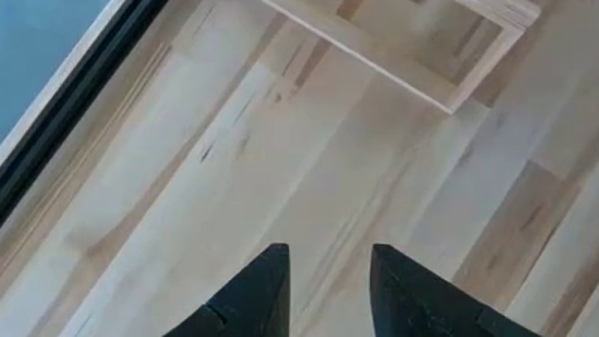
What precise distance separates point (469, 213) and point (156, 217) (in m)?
0.243

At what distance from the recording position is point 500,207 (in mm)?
368

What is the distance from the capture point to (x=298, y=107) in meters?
0.393

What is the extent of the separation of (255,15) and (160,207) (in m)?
0.177

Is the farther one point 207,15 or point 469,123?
point 207,15

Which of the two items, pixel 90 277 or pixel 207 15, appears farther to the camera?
pixel 207 15

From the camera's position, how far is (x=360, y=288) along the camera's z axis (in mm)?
364

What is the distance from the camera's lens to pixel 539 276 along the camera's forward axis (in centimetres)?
35.6

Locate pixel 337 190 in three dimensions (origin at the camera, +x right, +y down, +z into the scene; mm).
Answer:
(30, 18, 378)

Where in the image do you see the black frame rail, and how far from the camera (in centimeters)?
(35, 165), 39.2 centimeters

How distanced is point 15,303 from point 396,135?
0.330 m

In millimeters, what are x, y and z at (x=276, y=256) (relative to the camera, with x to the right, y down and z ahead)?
(-5, 18, 96)

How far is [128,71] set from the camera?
408 mm

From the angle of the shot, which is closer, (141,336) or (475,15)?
(141,336)

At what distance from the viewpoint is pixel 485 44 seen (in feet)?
1.287

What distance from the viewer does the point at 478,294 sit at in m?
0.357

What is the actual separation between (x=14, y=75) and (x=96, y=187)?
120.8 centimetres

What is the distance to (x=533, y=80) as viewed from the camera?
15.12 inches
